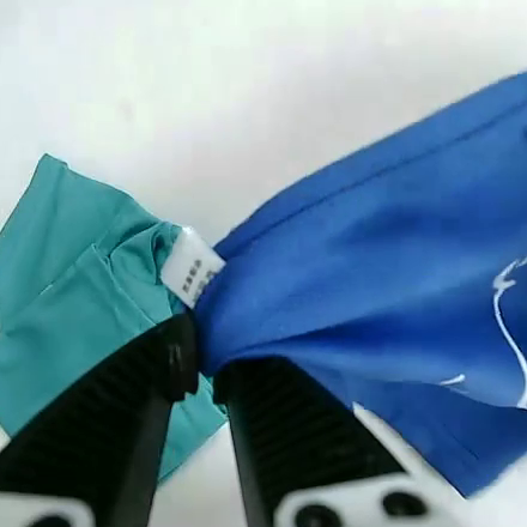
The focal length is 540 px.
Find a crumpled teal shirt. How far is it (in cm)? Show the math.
Pixel: (76, 316)
Edges: (2, 425), (130, 199)
Apparent span = sqrt((130 - 2)^2 + (425 - 199)^2) = 260 px
True span ≈ 17.7 cm
Distance = focal length * true span / apparent span = 540 * 17.7 / 260 = 36.8 cm
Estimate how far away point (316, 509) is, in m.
0.075
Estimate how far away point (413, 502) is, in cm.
7.6
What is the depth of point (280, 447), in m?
0.092
